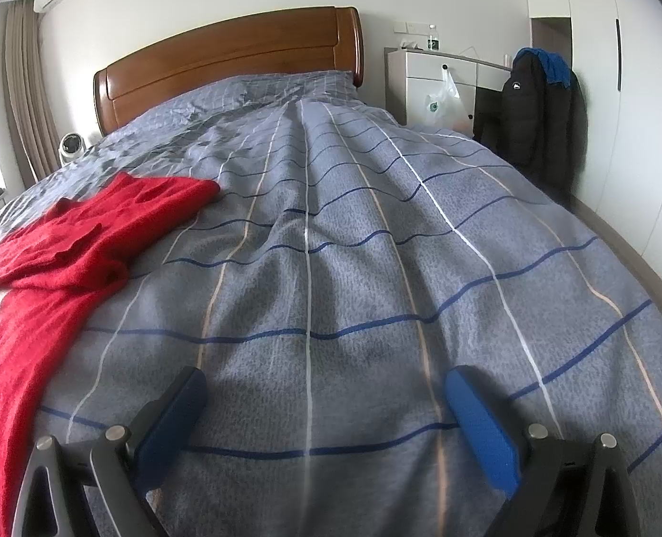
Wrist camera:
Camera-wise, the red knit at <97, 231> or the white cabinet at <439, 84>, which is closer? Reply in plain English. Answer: Should be the red knit.
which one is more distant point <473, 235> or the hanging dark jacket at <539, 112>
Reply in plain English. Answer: I'd go with the hanging dark jacket at <539, 112>.
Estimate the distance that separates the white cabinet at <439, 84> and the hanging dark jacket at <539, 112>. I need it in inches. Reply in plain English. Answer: Around 21.0 in, point to point.
